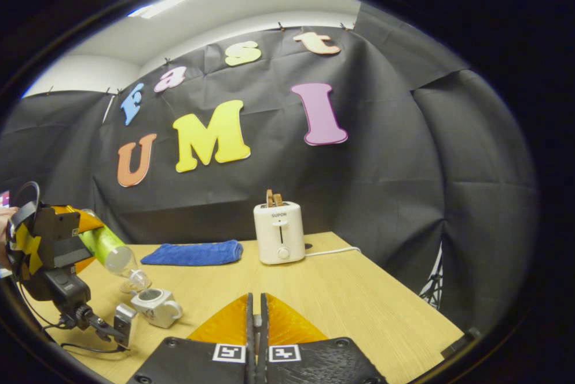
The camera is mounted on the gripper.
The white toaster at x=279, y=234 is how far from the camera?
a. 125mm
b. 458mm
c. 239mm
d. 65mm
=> b
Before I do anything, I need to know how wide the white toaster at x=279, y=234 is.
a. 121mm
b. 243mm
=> a
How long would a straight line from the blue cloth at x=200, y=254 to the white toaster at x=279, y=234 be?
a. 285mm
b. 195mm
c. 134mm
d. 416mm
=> a
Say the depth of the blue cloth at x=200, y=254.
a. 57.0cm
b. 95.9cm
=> a
